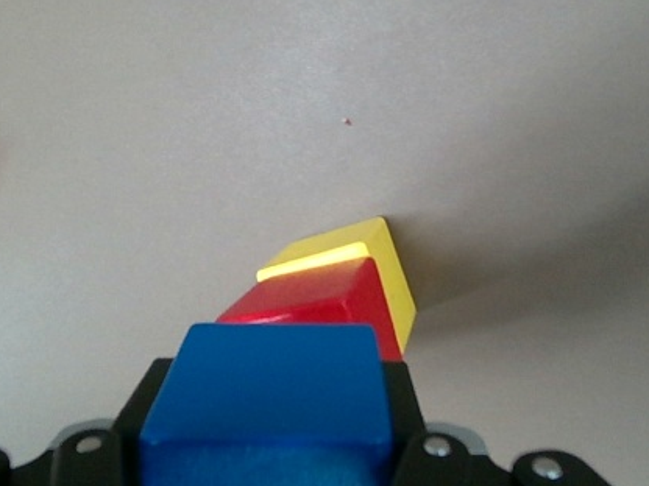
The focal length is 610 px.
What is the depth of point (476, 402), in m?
0.29
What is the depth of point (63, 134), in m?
0.32
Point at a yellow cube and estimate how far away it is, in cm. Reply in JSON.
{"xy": [367, 239], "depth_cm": 25.0}
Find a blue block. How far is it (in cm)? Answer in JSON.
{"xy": [265, 441], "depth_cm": 11.5}
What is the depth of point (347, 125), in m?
0.28
